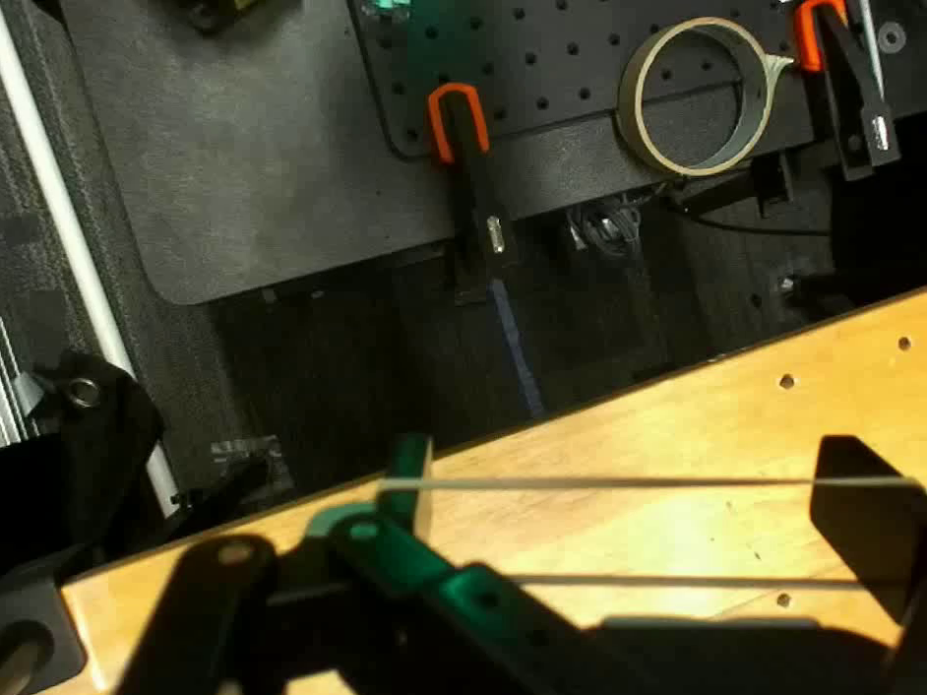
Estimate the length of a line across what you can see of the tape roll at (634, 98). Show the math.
Actual size ≈ 9.1 cm
Opposite edges: (626, 66), (765, 123)
Size in pixels = √((765 − 626)² + (123 − 66)²) = 150 px
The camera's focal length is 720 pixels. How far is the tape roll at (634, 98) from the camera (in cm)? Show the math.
Depth = focal length × actual size ÷ size in pixels = 720 × 9.1 ÷ 150 = 43.7 cm
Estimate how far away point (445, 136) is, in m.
0.405
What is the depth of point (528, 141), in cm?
41.7
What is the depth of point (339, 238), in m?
0.411
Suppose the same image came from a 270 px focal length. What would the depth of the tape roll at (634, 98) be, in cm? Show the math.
Depth = focal length × actual size ÷ size in pixels = 270 × 9.1 ÷ 150 = 16.4 cm
